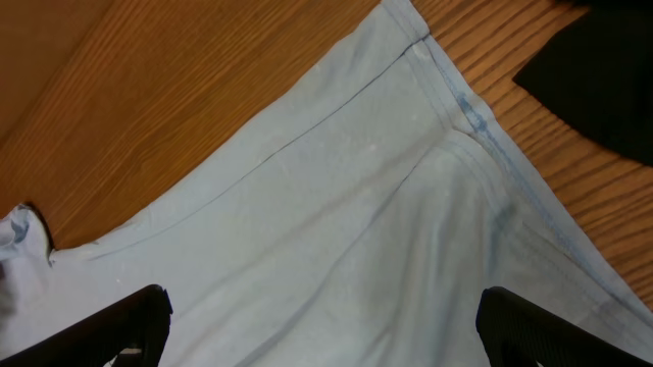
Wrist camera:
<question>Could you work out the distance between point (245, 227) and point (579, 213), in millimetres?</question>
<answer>about 246 millimetres</answer>
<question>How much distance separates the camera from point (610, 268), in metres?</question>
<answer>about 0.199 metres</answer>
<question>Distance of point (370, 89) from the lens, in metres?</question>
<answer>about 0.253 metres</answer>
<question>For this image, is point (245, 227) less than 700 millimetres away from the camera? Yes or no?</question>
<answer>yes</answer>
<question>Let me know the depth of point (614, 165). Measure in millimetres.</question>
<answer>about 198 millimetres</answer>
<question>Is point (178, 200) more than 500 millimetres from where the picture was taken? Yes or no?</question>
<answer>no</answer>
